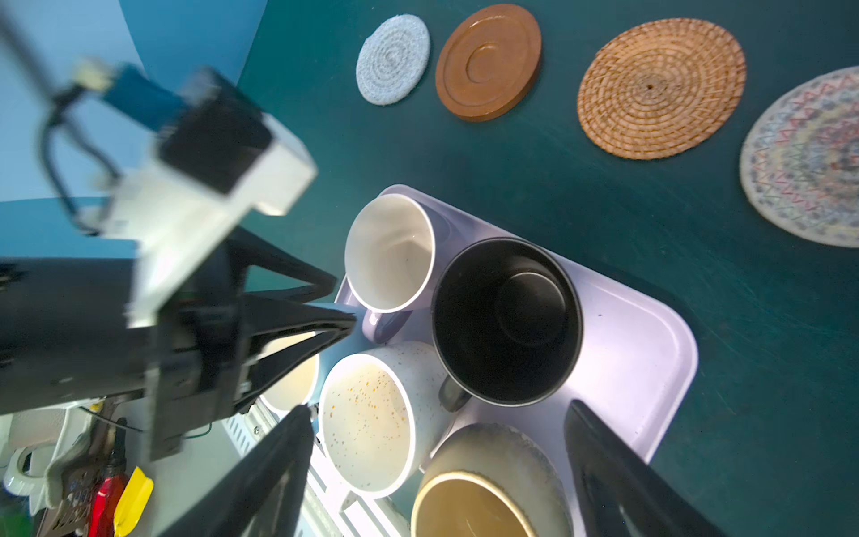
Q1. State whether the wooden coaster at pixel (x=660, y=92) appears left or right of the gripper.
A1. right

Q2. State whether the tray at pixel (x=636, y=366) appears left or right of the gripper.
A2. right

Q3. State whether the black cup at pixel (x=505, y=300) appears left or right of the gripper.
A3. right

Q4. Find how much the wooden coaster at pixel (x=660, y=92) is above or below the end effector axis, per the wrist camera.
A4. 8.2 cm up

Q5. What's the range from the camera to the wooden coaster at pixel (x=660, y=92)?
A5. about 23.6 cm

